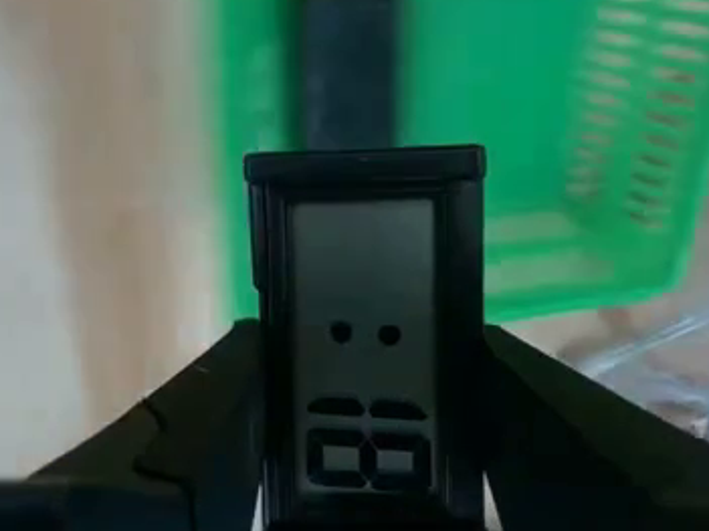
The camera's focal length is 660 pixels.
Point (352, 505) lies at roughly 10cm from the camera.
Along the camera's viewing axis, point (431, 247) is 10cm out.
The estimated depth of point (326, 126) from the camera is 21cm.
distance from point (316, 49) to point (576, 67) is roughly 10cm
